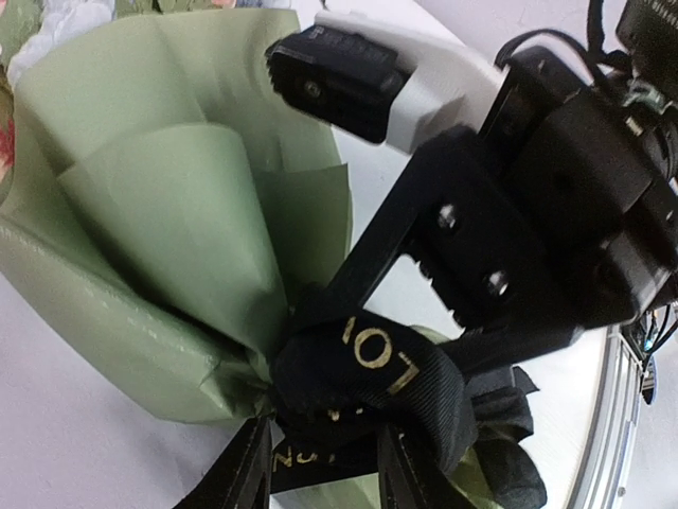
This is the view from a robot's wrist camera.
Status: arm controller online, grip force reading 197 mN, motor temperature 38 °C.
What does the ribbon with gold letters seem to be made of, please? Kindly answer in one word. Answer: Fabric
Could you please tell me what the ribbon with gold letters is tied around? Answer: The green wrapping
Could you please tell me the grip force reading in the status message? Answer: 197 mN
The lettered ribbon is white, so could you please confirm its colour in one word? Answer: Black
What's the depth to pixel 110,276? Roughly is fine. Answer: approx. 5 in
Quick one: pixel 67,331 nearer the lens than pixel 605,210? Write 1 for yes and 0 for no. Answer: 0
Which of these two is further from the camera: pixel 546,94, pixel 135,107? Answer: pixel 135,107
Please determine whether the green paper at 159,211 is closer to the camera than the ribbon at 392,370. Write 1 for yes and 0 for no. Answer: 0
